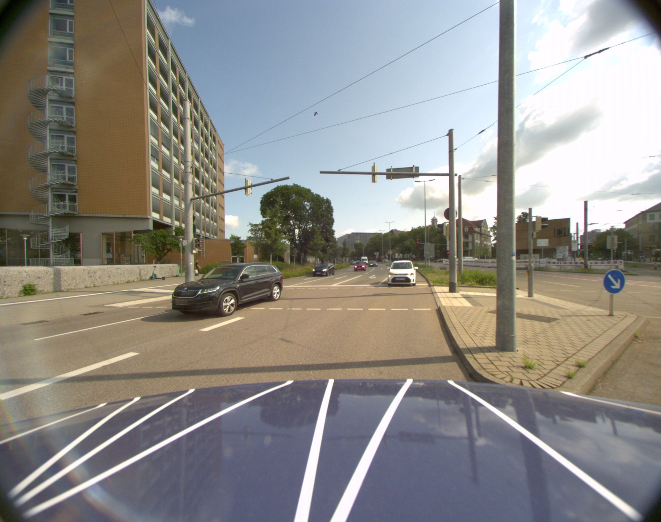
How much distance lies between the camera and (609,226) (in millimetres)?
2191

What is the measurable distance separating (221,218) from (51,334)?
226 ft

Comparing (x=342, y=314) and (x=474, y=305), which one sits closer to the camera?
(x=342, y=314)

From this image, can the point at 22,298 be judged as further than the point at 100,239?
No

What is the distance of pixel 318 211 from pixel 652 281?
1812 inches

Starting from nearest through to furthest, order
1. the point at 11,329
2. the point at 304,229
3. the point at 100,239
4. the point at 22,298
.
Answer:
the point at 11,329 < the point at 22,298 < the point at 100,239 < the point at 304,229

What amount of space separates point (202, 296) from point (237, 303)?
3.77 ft

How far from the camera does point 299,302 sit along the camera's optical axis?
10.0m

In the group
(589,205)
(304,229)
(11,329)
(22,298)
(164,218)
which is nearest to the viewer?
(589,205)

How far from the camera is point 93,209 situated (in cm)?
2938

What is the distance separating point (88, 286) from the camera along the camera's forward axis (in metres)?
14.7

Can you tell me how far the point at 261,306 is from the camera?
940 cm

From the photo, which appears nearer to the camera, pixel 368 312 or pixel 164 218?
pixel 368 312

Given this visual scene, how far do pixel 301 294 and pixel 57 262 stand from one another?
33.1m

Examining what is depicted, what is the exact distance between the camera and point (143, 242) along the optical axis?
2898 cm

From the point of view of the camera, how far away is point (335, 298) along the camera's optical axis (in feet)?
32.6

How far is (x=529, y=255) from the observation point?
39806mm

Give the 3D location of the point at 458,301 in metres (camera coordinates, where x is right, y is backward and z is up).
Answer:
(4.58, -8.41, -1.38)

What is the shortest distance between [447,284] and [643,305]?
624 cm

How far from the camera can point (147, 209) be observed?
101 feet

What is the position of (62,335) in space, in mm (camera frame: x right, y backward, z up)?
(-7080, -6113, -1903)

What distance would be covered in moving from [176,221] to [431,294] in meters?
43.6

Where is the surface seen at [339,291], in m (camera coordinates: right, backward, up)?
(0.40, -11.85, -1.44)
